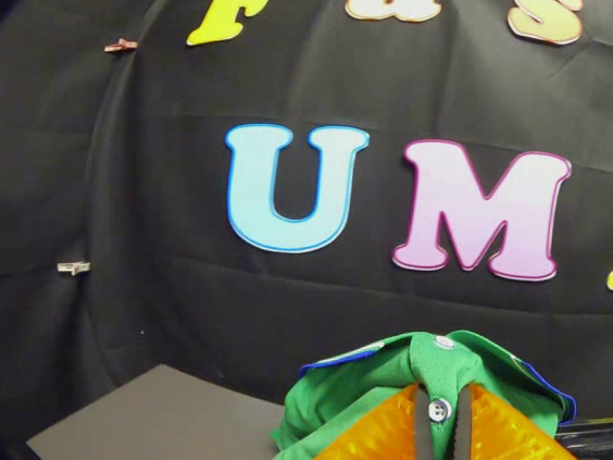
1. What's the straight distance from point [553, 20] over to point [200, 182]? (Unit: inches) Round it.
39 inches.
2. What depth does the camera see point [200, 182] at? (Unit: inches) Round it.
34 inches.
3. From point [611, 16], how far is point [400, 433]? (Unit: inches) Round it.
43 inches.
